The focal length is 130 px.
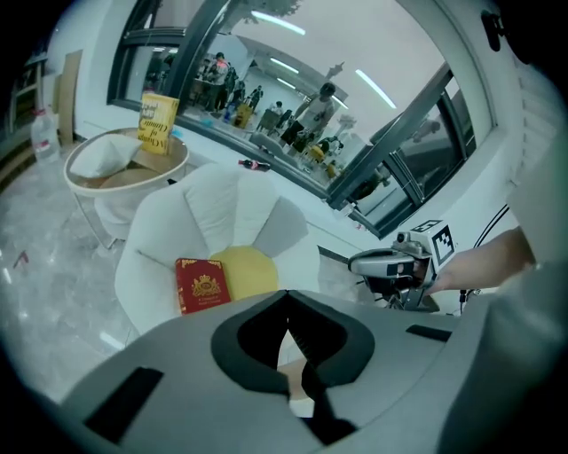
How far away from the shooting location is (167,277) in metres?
0.342

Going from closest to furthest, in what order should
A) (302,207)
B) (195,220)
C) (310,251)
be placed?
1. (195,220)
2. (310,251)
3. (302,207)

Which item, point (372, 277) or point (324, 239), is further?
point (324, 239)

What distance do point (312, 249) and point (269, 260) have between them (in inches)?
9.57

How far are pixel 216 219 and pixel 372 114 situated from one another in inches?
153.76

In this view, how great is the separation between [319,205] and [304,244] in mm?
467

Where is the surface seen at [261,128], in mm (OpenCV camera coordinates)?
(-613, -2791, 3274)

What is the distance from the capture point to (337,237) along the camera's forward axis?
1.082 metres

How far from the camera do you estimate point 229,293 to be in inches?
18.60

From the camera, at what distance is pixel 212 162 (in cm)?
70.0

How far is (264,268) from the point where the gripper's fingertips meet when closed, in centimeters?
55.2

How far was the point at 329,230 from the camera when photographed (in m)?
1.039

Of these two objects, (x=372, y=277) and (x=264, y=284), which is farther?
(x=264, y=284)

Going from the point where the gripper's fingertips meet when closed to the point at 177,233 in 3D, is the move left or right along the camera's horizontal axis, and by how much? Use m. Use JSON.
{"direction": "left", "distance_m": 0.368}

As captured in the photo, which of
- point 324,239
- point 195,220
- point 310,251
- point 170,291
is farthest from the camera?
point 324,239

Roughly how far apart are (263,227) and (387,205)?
61.97 inches

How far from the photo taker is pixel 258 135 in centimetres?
132.6

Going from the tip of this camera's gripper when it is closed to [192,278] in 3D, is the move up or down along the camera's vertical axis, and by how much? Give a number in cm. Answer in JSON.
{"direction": "down", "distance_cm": 11.8}

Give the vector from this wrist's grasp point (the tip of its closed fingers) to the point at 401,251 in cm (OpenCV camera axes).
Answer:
(20.9, -0.7, 8.6)

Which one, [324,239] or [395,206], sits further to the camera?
[395,206]

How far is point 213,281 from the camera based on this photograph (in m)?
0.422

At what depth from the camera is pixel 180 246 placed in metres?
0.398

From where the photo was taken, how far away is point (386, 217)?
4.552 feet

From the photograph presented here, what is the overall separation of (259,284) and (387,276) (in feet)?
1.665

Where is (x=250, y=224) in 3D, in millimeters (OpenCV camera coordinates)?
(-159, -7, 647)

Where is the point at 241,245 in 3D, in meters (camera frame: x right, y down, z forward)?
(-0.208, 0.097, 0.655)

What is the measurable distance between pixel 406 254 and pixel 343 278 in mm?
1284
